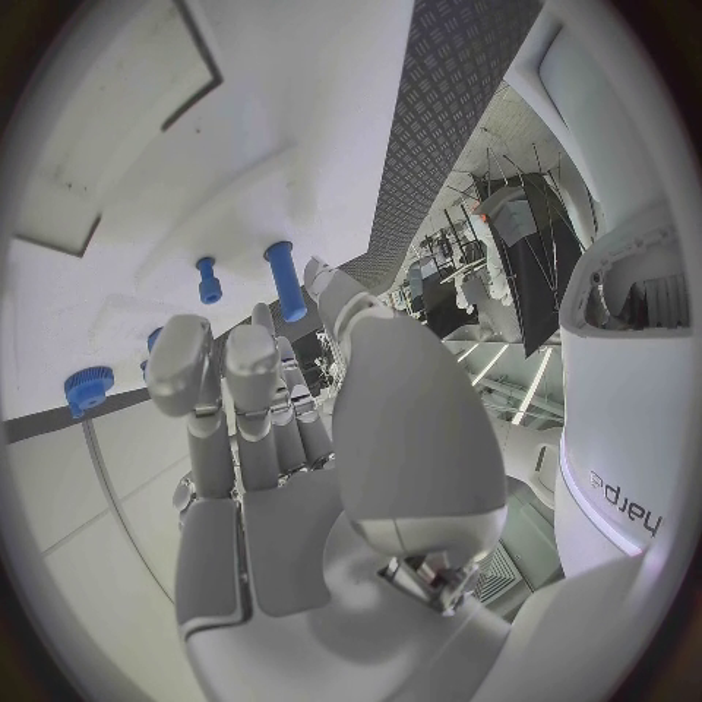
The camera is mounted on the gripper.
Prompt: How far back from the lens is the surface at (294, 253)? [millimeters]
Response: 145 mm

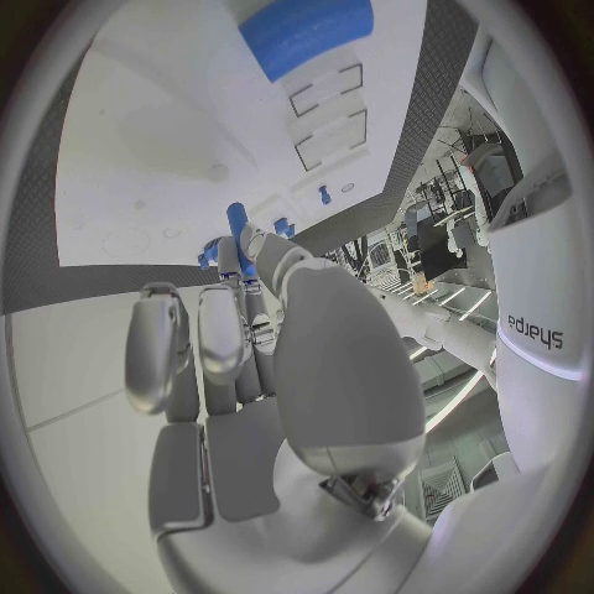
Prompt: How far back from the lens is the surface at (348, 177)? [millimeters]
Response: 209 mm

